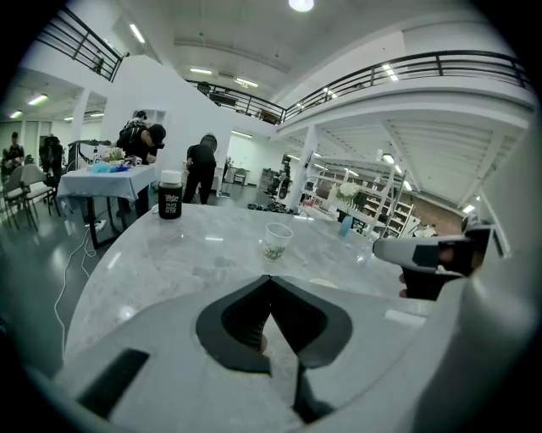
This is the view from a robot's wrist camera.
greater camera distance (point 216,150, the white lid at 171,177): Point 216,150
range to point 177,134: 2.38 metres
closer one (point 380,164, point 176,160): Point 380,164
deeper object, point 329,111 vs point 227,257: Point 329,111
viewer distance to point 166,126: 2.16 metres
